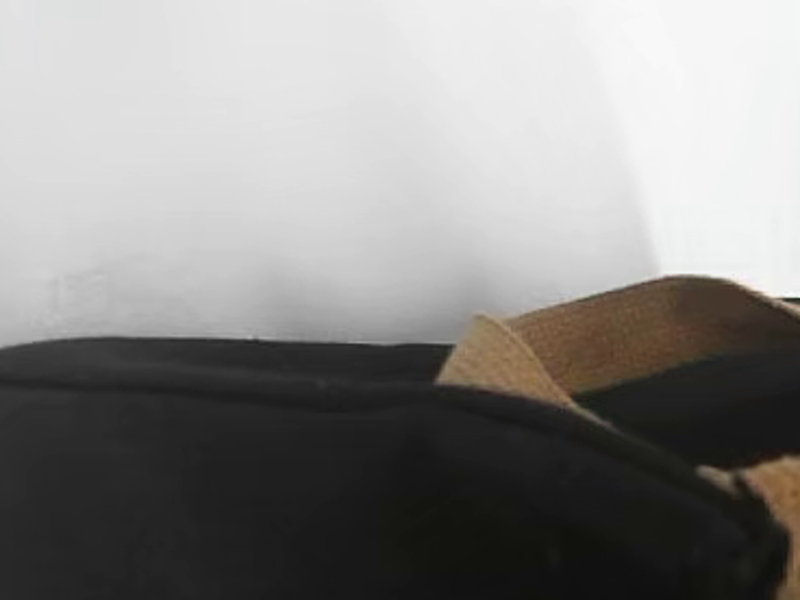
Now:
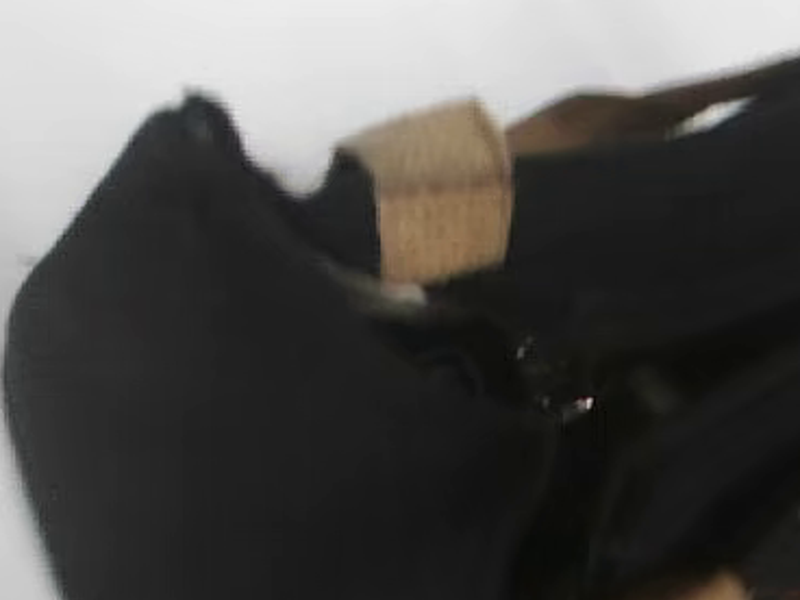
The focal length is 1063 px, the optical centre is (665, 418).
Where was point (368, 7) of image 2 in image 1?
[344, 80]
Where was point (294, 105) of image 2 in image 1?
[221, 189]
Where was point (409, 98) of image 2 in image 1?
[372, 205]
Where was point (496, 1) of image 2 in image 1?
[499, 103]
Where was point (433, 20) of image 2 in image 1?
[420, 112]
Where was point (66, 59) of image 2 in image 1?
out of view
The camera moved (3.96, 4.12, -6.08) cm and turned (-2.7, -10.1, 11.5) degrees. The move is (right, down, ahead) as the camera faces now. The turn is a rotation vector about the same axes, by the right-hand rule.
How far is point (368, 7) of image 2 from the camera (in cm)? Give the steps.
Match in image 1: (344, 80)
Lens distortion: small
With the camera's turn undone = (344, 80) rotated by (2.7, 10.1, -11.5) degrees = (473, 91)
Disparity in x = 473 − 368 = 105 px
Pixels from centre = 473 − 665 = -192 px
Depth = (focal length × move right − pixels from centre × move ahead) / disparity = (1063 × 3.96 − (-192) × (-6.08)) / 105 = (4209.48 − 1167.36) / 105 = 3042.12 / 105 = 29.0 cm
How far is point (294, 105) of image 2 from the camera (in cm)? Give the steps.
Match in image 1: (221, 189)
Lens distortion: small
With the camera's turn undone = (221, 189) rotated by (2.7, 10.1, -11.5) degrees = (385, 222)
Disparity in y = 222 − 105 = 117 px
Pixels from centre = 222 − 418 = -196 px
Depth = (focal length × move down − pixels from centre × move ahead) / disparity = (1063 × 4.12 − (-196) × (-6.08)) / 117 = (4379.56 − 1191.68) / 117 = 3187.88 / 117 = 27.2 cm
